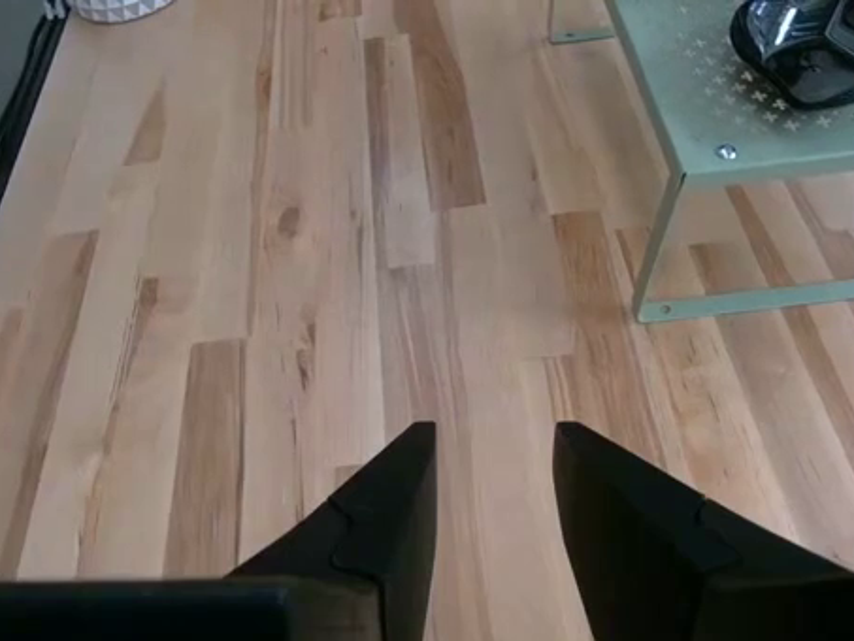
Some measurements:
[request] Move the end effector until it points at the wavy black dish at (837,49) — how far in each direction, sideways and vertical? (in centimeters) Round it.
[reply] right by 17; up by 8
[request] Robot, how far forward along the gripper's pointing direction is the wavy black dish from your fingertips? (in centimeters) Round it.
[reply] 22
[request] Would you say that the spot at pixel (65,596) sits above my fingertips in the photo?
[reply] no
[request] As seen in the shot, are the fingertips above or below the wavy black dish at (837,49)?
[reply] below
